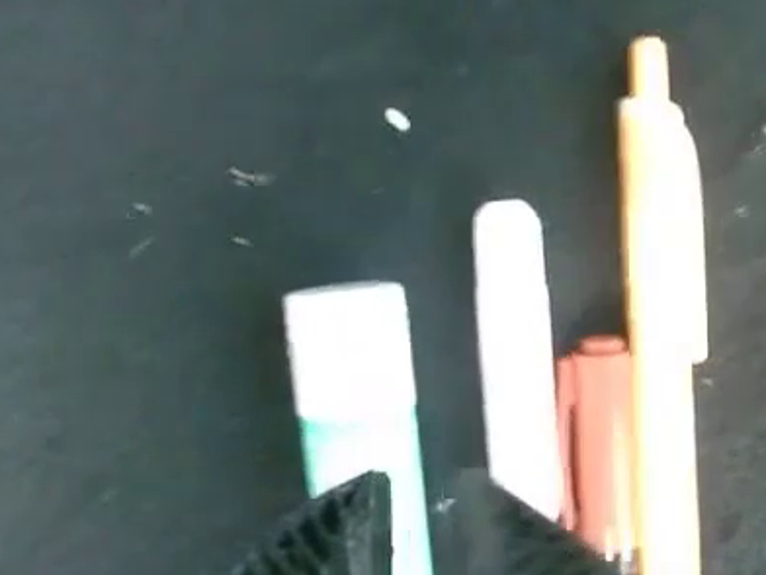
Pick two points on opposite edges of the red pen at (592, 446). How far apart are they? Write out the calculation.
Actual size ≈ 1.3 cm
Endpoints: (561, 446), (628, 446)
Apparent size = 628 - 561 = 67 px
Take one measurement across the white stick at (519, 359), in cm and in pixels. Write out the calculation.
Actual size ≈ 1.5 cm
Endpoints: (479, 363), (553, 357)
Apparent size = sqrt((553 - 479)^2 + (363 - 357)^2) = 74 px
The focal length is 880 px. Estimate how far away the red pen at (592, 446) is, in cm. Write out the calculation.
Distance from the camera = focal length * actual size / apparent size = 880 * 1.3 / 67 = 17.1 cm
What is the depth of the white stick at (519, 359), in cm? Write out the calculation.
Distance from the camera = focal length * actual size / apparent size = 880 * 1.5 / 74 = 17.8 cm
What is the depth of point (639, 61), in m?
0.171
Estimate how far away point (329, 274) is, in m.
0.172
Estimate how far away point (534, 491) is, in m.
0.175
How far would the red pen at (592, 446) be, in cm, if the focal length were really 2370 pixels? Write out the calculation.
Distance from the camera = focal length * actual size / apparent size = 2370 * 1.3 / 67 = 46.0 cm
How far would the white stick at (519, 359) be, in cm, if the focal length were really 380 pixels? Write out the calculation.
Distance from the camera = focal length * actual size / apparent size = 380 * 1.5 / 74 = 7.7 cm
